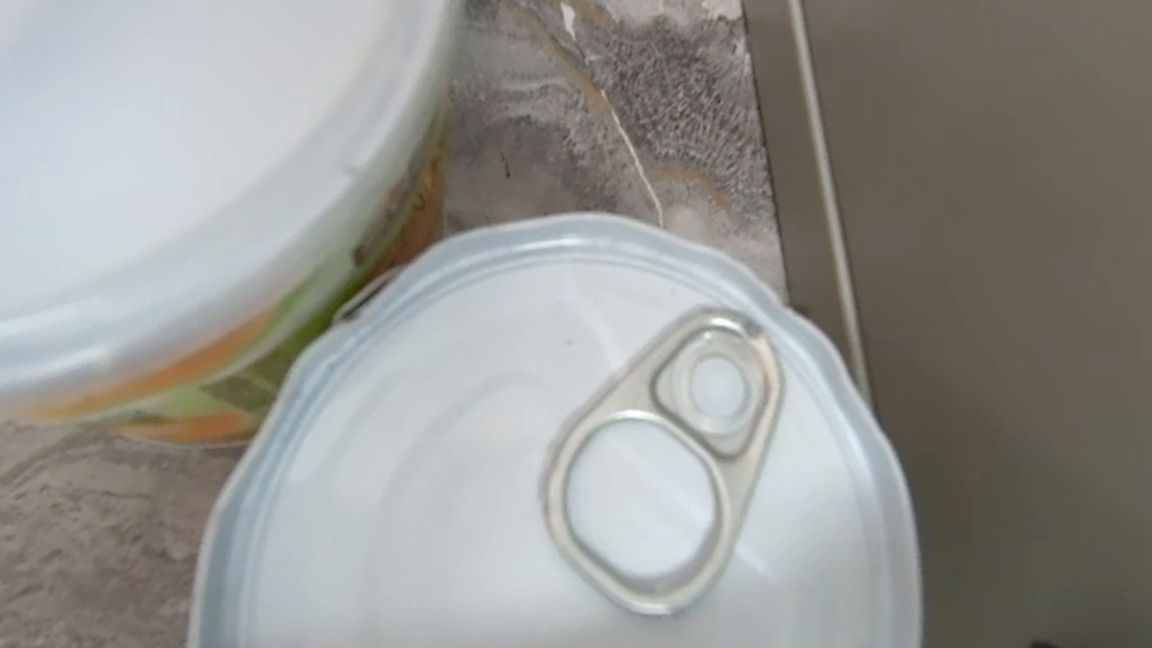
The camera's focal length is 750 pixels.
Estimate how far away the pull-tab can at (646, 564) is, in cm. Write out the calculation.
True span ≈ 7.5 cm
Edge pixels: (198, 564), (919, 564)
Apparent span = 919 - 198 = 721 px
Distance from the camera = focal length · true span / apparent span = 750 · 7.5 / 721 = 7.8 cm
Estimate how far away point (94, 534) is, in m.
0.119
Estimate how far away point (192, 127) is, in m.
0.054
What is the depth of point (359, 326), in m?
0.077
